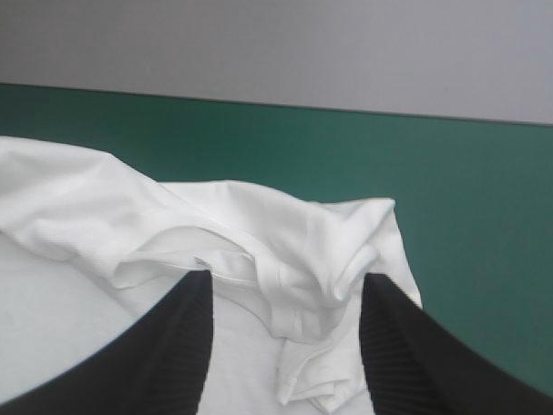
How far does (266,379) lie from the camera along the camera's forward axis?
1.205 ft

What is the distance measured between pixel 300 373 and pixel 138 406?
302 mm

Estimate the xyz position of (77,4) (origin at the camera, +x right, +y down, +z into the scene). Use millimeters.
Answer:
(-255, -262, 575)

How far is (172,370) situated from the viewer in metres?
0.087

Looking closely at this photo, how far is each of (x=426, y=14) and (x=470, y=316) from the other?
0.327 meters

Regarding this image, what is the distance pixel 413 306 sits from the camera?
10.0cm

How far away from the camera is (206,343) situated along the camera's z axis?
4.50 inches

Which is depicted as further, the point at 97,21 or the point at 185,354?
the point at 97,21

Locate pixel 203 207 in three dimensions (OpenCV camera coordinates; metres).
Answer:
(-0.068, 0.000, 0.421)

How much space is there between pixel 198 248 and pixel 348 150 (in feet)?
0.558

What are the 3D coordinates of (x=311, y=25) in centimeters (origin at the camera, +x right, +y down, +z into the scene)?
(4.0, -21.0, 50.9)

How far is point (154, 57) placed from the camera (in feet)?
1.721

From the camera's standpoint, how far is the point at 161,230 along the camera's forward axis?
0.405m

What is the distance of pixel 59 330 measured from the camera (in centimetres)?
40.8

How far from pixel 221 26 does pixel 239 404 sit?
1.330 ft

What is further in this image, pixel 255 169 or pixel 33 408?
pixel 255 169

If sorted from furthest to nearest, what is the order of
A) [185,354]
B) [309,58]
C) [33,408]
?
1. [309,58]
2. [185,354]
3. [33,408]

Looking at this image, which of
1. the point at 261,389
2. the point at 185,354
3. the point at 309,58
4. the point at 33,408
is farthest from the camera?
the point at 309,58

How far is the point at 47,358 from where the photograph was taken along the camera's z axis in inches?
15.74

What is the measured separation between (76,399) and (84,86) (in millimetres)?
522

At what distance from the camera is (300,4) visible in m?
0.522

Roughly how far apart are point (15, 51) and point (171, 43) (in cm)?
20.3
